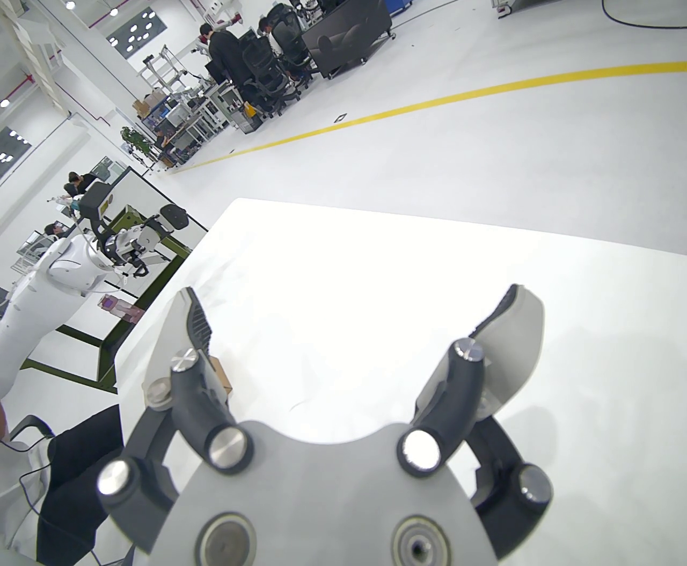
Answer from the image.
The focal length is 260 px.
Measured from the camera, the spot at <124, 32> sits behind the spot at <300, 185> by 2.45 metres.
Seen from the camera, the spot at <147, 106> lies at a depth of 4.60 metres.
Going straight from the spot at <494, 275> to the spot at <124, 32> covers 7.80 metres.
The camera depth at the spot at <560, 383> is 0.19 metres.
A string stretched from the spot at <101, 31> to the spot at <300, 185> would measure 6.20 metres.
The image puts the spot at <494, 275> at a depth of 0.26 metres.
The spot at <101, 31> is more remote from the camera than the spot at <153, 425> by 4.24 metres.
